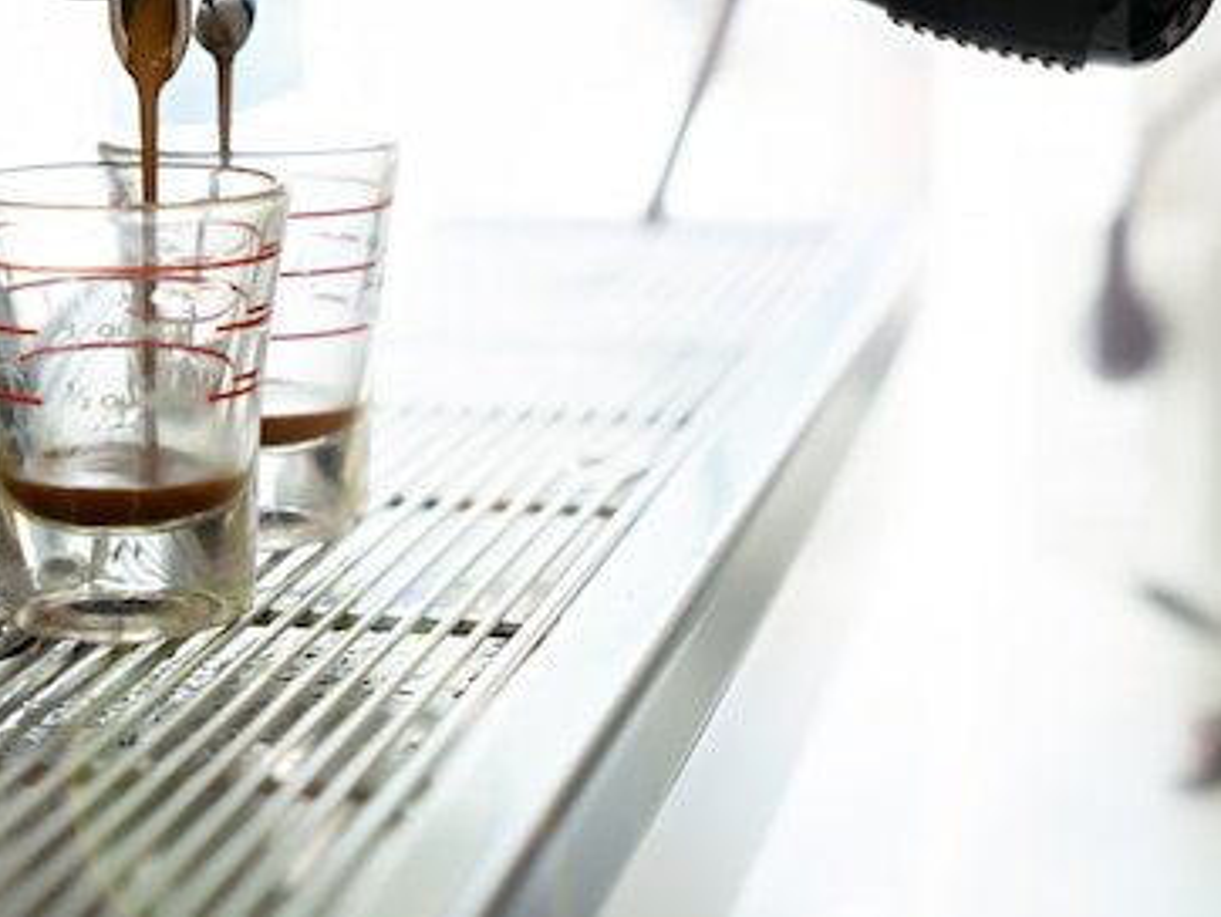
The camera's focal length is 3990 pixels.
Distance of the point at x=457, y=1 from the lens? I need it in inches. Tell me briefly.
Answer:
The point at x=457, y=1 sits about 47.2 inches away.
How far would I have to move to get from the glass with red measurement markings at x=119, y=389 to the point at x=973, y=315 in a straight line? I need it in inches. Tell me briefly.
Answer:
I get 30.9 inches.
How far from the camera would you say the glass with red measurement markings at x=119, y=389 is? I need it in inches. Tell me briefly.
Answer:
That's 24.1 inches.
quick q: the point at x=1006, y=123 farther from cam than the point at x=1, y=328?
Answer:
Yes
Distance of the point at x=457, y=1 relative to the point at x=1006, y=123? I need it in inches. Tell me briefly.
Answer:
Around 9.4 inches, point to point.
How far from the camera would you say the point at x=973, y=315 is? I need it in inches. Tell me briefly.
Answer:
Depth: 54.1 inches.
